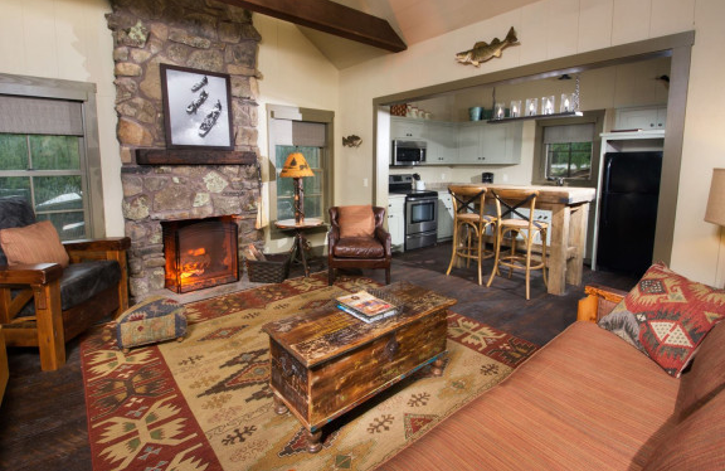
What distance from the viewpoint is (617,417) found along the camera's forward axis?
4.47ft

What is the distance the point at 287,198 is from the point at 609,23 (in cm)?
373

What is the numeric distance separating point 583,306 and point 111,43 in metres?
4.48

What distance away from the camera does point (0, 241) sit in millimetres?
2320

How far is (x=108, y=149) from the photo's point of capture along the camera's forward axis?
131 inches

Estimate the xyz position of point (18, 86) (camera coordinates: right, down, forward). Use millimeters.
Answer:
(-2941, -1276, 2823)

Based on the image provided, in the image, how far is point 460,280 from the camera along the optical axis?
13.6 feet

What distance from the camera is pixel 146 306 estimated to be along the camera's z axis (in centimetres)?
255

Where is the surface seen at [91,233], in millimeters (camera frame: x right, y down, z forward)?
(-2637, -29, 3344)

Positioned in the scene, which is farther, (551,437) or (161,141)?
(161,141)

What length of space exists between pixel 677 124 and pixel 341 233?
116 inches

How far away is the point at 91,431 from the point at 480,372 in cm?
215

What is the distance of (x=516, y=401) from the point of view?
1.42 metres

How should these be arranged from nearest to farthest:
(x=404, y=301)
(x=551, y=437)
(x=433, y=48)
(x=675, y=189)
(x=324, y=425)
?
1. (x=551, y=437)
2. (x=324, y=425)
3. (x=404, y=301)
4. (x=675, y=189)
5. (x=433, y=48)

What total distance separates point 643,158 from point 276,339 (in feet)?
14.3

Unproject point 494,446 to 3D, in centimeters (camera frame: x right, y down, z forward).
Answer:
(41, 66, 121)

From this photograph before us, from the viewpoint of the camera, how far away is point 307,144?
4.93m

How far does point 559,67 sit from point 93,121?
421cm

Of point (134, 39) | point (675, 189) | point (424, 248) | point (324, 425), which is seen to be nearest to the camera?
point (324, 425)

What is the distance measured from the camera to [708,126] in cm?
246

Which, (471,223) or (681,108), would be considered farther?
(471,223)

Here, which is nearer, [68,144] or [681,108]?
[681,108]

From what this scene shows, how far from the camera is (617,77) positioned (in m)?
4.56
